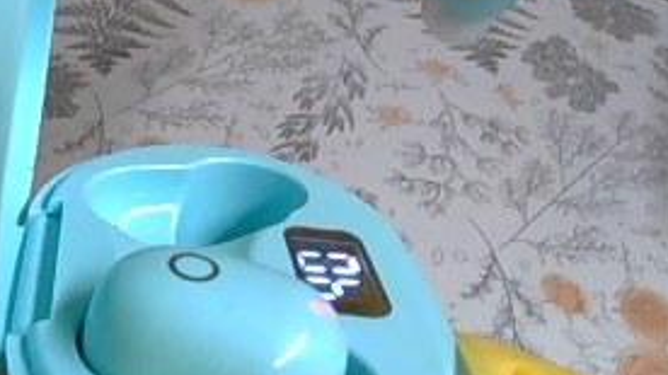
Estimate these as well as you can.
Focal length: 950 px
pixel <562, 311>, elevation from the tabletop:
0.0 cm
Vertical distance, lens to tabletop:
32.0 cm
